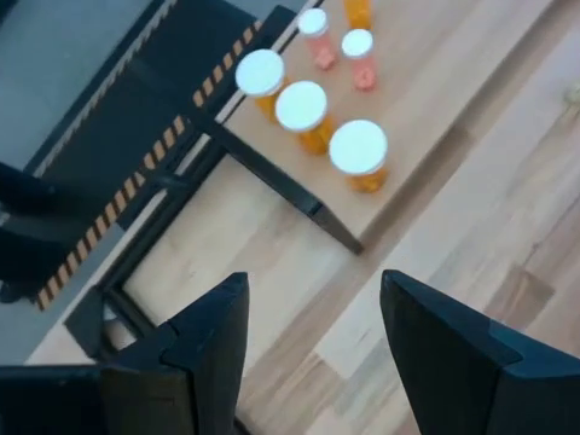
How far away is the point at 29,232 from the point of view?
166.5cm

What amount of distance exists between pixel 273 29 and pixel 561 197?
2.172ft

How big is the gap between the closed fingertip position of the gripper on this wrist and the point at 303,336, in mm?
307

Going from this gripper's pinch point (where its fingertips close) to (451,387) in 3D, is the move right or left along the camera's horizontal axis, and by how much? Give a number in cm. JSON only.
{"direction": "right", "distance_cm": 2.3}

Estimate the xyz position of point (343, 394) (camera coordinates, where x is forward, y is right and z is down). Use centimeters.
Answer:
(37.5, 5.2, 17.0)

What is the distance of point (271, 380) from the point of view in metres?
0.397

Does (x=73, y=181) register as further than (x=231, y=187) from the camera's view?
Yes

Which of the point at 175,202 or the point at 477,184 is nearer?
the point at 477,184

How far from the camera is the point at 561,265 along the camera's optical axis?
35.0 centimetres

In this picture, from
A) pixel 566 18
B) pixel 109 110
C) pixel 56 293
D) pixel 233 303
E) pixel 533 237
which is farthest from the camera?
pixel 109 110

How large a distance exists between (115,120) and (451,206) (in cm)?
160.8

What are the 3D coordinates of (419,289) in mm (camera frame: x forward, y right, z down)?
(92, 30, 17)

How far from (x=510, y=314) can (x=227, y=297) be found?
34.7 centimetres

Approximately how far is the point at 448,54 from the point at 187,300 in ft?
1.228

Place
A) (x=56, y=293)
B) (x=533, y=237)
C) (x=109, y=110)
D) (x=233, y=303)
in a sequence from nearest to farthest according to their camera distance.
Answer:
(x=233, y=303) < (x=533, y=237) < (x=56, y=293) < (x=109, y=110)

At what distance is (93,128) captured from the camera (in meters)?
1.683

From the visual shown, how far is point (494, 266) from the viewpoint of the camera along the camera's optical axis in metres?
0.365

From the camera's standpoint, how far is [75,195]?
1.622 metres

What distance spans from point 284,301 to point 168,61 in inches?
60.17

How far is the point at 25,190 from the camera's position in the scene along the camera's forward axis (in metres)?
1.551

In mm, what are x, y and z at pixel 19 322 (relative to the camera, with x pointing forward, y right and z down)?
(1575, -1125, 436)

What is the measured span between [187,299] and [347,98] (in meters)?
0.281

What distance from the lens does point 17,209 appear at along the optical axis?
1.622 m

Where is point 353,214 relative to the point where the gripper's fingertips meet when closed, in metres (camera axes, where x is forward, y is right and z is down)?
(0.260, 0.052, -0.023)

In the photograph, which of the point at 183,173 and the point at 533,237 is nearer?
the point at 533,237

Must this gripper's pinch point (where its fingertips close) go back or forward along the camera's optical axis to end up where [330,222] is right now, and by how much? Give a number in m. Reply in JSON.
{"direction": "forward", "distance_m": 0.163}

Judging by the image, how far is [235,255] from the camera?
0.442m
